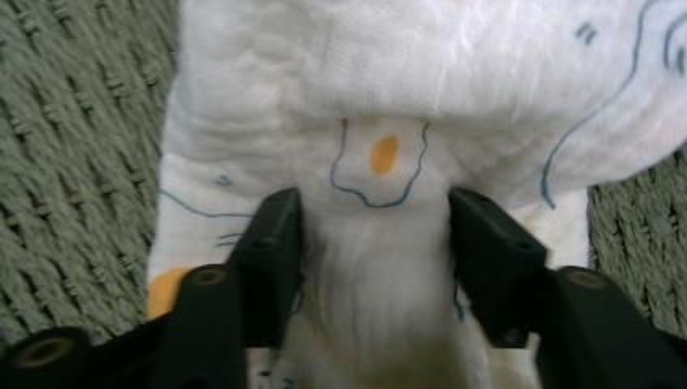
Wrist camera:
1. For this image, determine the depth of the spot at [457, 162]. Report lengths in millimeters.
Its depth is about 93 mm.
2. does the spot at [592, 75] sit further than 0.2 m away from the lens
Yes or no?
No.
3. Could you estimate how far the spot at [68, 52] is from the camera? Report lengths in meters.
Its depth is about 0.103 m.
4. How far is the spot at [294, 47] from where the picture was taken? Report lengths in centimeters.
Close to 8.5 cm.
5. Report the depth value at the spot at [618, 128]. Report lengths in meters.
Around 0.088 m.
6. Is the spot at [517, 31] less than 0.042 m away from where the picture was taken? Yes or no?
No.
